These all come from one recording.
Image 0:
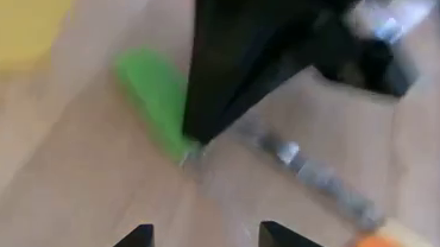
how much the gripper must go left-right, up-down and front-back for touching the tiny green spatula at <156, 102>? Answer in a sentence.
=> To bring the fingertips to the tiny green spatula at <156, 102>, the gripper must move 1.7 cm left, 1.9 cm up and 10.3 cm forward.
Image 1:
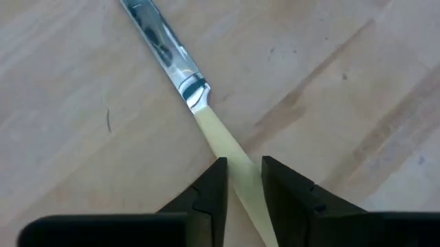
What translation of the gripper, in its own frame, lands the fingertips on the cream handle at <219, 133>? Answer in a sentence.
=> Measured from the fingertips in the gripper frame, the cream handle at <219, 133> lies 1.1 cm left, 1.3 cm up and 0.7 cm forward.
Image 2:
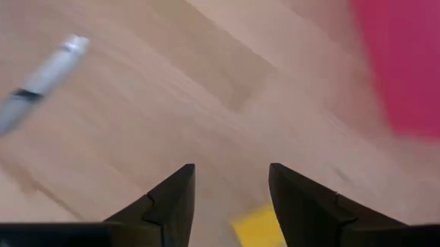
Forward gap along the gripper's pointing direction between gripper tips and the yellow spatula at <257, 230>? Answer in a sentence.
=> Projected onto the approach axis, the distance from the fingertips to the yellow spatula at <257, 230> comes to 5.6 cm.
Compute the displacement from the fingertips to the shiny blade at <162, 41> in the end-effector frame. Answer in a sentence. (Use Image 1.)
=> I can touch the shiny blade at <162, 41> with my fingertips by moving 4.2 cm left, 5.7 cm up and 2.8 cm forward.
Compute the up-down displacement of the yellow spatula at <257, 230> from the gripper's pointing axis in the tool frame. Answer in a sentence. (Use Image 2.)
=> In the gripper's frame, the yellow spatula at <257, 230> sits relative to its pointing line, up or down, at 8.6 cm down.
